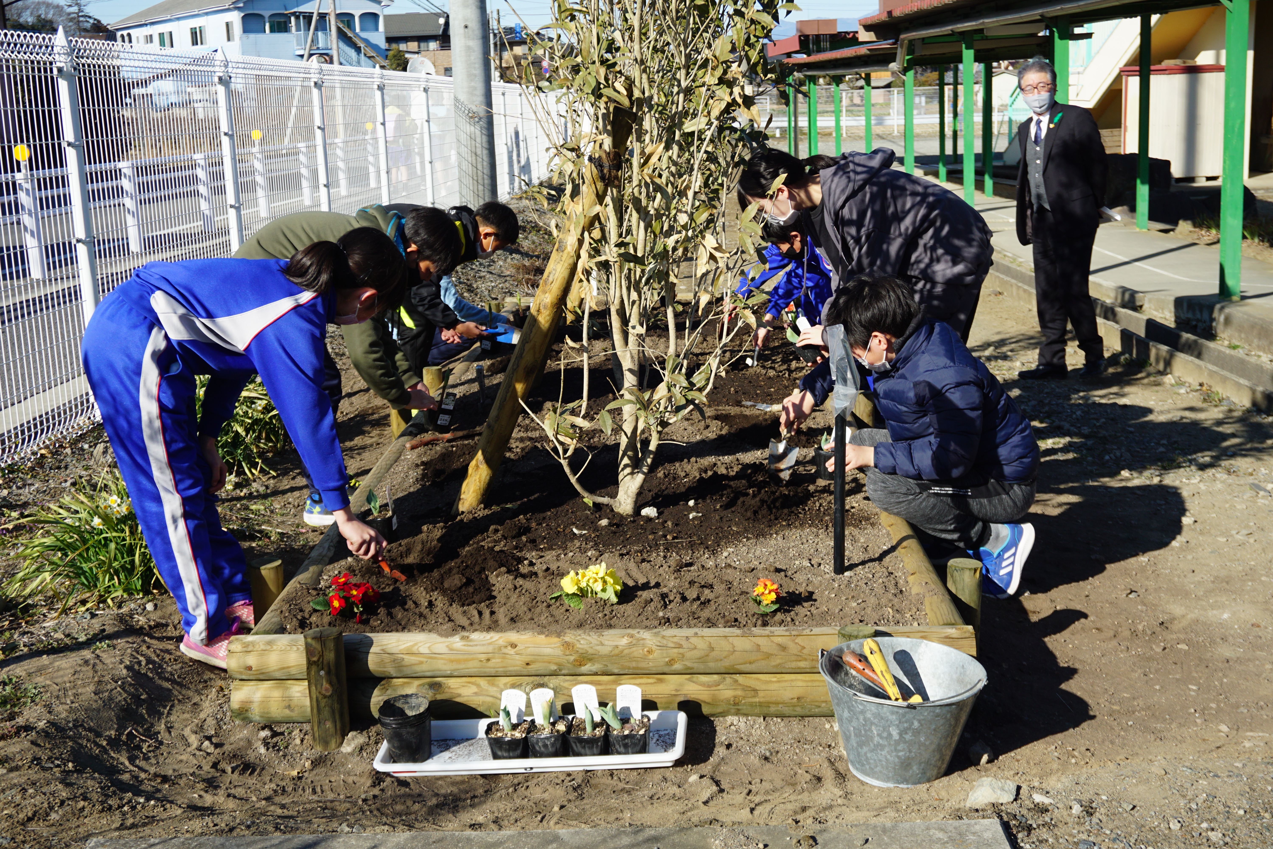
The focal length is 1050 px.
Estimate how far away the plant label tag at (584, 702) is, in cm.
309.0
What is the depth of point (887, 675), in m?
2.971
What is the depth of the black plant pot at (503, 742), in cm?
306.1
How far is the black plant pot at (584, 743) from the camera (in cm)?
305.7
